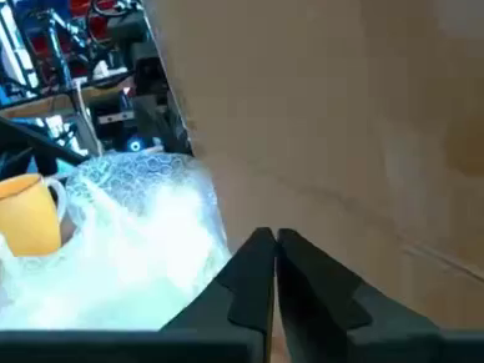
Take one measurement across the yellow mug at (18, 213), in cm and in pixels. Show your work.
Real span ≈ 9.7 cm
Edges: (18, 176), (18, 255)
Apparent span = 255 − 176 = 79 px
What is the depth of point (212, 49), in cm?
18.6
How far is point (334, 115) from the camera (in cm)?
12.1
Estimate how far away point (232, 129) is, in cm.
20.1
